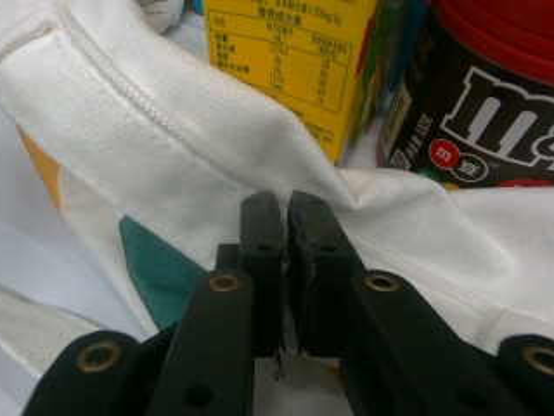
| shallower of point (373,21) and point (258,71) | Point (373,21) |
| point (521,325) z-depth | 9.0 cm |
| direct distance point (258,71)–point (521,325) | 8.8 cm |
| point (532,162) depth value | 9.5 cm |
